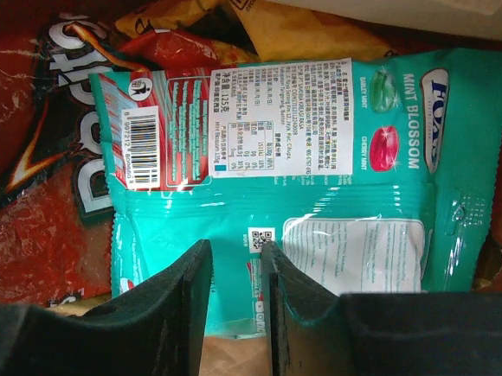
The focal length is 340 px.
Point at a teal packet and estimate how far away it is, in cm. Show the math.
Location: (359, 164)
Edge pixels: (115, 208), (493, 183)
Size in the image = √((493 - 115)² + (208 - 183)²) = 379 px
Physical size ≈ 15.8 cm
Distance from the camera = focal length × physical size / size in the image = 340 × 15.8 / 379 = 14.2 cm
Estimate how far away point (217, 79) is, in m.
0.141
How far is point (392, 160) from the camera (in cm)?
13.1
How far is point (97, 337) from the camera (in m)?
0.044
